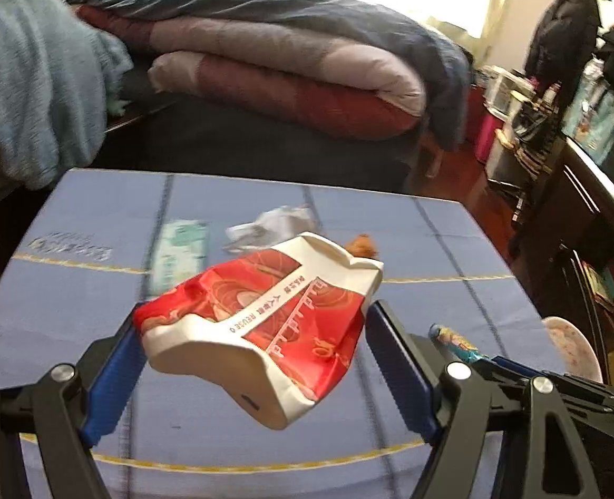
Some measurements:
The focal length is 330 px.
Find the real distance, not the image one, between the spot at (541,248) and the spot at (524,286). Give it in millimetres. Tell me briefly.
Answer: Straight line: 166 mm.
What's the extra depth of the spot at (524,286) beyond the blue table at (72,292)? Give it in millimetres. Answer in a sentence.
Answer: That's about 901 mm.
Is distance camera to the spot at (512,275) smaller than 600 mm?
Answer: Yes
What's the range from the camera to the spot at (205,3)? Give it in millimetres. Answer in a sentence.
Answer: It's 484 mm away.
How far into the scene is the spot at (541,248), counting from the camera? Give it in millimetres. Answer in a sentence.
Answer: I'd estimate 1076 mm.
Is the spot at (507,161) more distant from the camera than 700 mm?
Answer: Yes
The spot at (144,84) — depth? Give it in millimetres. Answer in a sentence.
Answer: It's 578 mm away.
